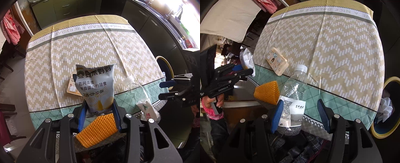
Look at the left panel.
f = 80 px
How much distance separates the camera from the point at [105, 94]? 9.2 cm
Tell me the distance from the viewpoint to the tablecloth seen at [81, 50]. 25.8 cm
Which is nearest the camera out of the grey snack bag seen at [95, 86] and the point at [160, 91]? the grey snack bag seen at [95, 86]
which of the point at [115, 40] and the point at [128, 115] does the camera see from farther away the point at [115, 40]
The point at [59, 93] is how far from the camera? 21.2 cm
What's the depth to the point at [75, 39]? 26.7 cm
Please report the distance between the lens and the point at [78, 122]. 6.9 cm
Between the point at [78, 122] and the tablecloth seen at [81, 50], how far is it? 24.9 cm
